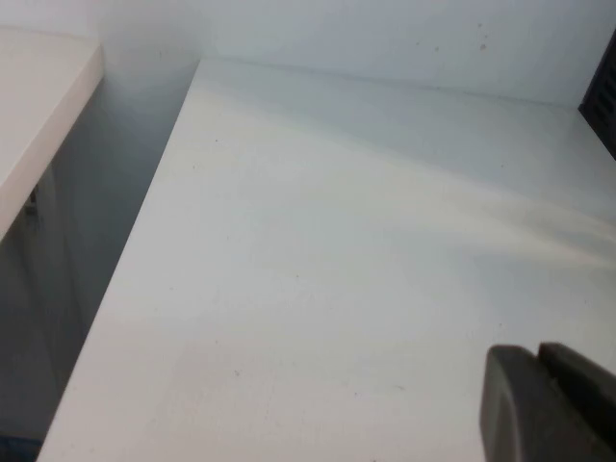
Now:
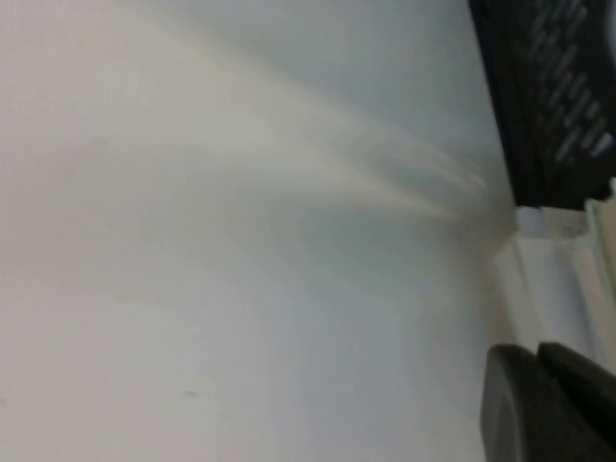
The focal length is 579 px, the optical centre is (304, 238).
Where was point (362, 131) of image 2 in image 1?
[500, 180]
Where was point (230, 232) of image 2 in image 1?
[386, 244]
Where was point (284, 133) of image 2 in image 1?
[426, 180]
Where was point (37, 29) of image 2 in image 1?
[220, 115]
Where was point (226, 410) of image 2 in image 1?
[400, 377]
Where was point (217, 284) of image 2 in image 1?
[378, 280]
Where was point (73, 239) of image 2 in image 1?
[252, 240]
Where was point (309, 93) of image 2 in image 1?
[445, 155]
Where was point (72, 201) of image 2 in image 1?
[250, 216]
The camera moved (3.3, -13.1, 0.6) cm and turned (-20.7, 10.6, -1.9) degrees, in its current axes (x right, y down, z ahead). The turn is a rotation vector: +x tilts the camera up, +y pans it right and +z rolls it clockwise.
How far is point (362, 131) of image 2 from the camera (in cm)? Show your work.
In image 1: (500, 180)
Lens distortion: small
With the camera's turn undone = (500, 180) rotated by (20.7, -10.6, 1.9) degrees = (405, -36)
Shift in y = -36 - 131 = -167 px
Pixels from centre = -36 - 238 = -274 px
Depth = (focal length · move down - pixels from centre · move ahead) / shift = (579 · (-13.1) - (-274) · 0.6) / (-167) = (-7584.9 - (-164.4)) / (-167) = -7420.5 / (-167) = 44.4 cm
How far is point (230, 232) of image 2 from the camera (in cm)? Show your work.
In image 1: (386, 244)
Lens distortion: small
With the camera's turn undone = (386, 244) rotated by (20.7, -10.6, 1.9) degrees = (282, 28)
Shift in y = 28 - 232 = -204 px
Pixels from centre = 28 - 238 = -210 px
Depth = (focal length · move down - pixels from centre · move ahead) / shift = (579 · (-13.1) - (-210) · 0.6) / (-204) = (-7584.9 - (-126)) / (-204) = -7458.9 / (-204) = 36.6 cm
